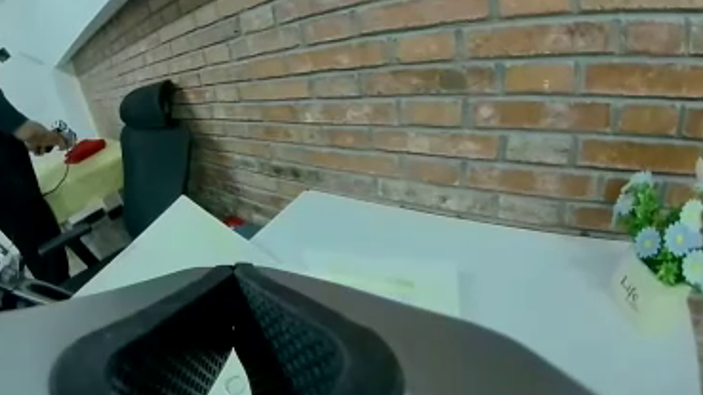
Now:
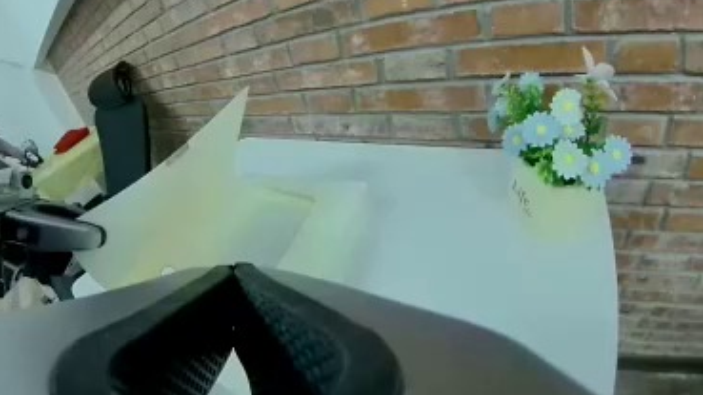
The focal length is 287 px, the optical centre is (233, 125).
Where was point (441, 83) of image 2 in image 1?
[559, 169]
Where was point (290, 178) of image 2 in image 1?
[382, 251]
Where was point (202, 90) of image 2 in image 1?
[266, 130]
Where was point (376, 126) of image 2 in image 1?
[478, 204]
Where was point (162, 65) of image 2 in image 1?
[219, 94]
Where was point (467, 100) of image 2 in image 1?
[579, 188]
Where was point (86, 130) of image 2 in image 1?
[103, 143]
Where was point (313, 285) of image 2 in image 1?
on the gripper
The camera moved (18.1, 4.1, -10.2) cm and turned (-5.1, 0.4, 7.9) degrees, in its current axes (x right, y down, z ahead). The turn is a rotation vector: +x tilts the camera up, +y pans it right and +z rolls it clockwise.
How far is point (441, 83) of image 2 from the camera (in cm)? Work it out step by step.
Match in image 1: (559, 169)
Lens distortion: too large to triangulate
Depth by eye ≈ 42.0 cm
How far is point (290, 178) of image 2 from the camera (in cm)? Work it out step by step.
Match in image 1: (382, 251)
Lens distortion: too large to triangulate
Depth by eye ≈ 60.5 cm
